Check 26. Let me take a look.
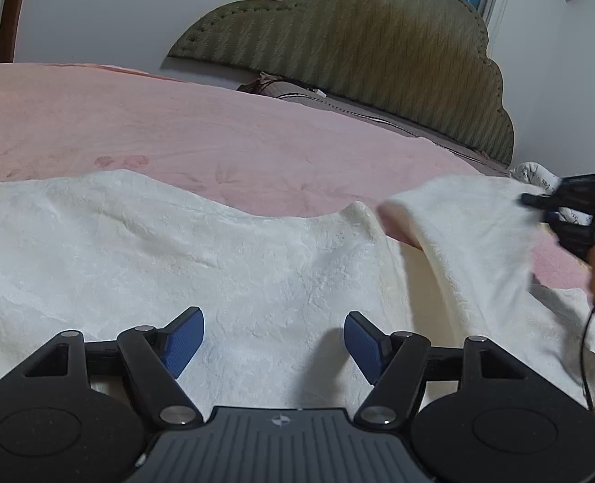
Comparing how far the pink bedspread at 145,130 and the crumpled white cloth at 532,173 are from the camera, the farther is the crumpled white cloth.
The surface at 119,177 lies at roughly 20.2 cm from the camera.
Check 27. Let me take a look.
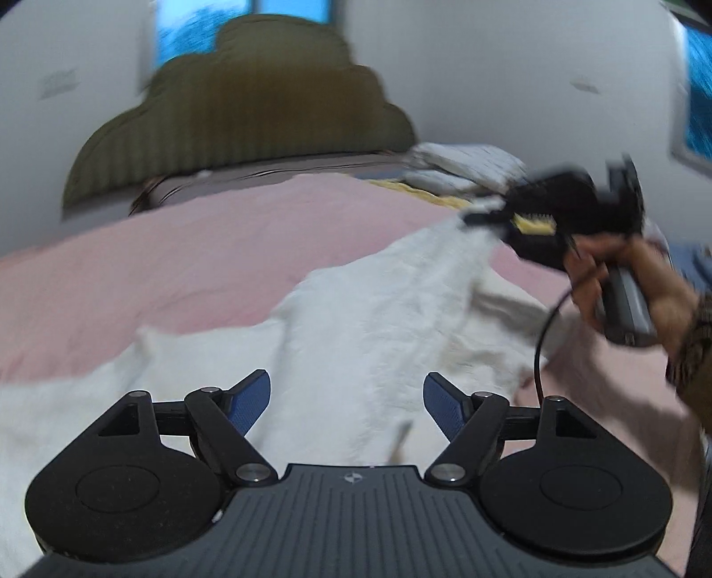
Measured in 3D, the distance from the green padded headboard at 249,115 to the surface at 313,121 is 35.9 cm.
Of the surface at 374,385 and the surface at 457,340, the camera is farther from the surface at 457,340.
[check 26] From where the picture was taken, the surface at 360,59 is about 134.0 cm away.
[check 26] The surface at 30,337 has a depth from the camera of 10.1 cm.
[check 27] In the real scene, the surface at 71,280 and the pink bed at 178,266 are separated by 16.7 cm, point to point.
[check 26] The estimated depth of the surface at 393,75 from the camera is 142.3 cm.
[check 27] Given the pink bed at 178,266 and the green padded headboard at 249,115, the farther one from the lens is the green padded headboard.
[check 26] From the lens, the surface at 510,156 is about 193.4 cm away.
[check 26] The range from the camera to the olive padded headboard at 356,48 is 130.4 cm.
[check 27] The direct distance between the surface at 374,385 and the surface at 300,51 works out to 167.9 cm.
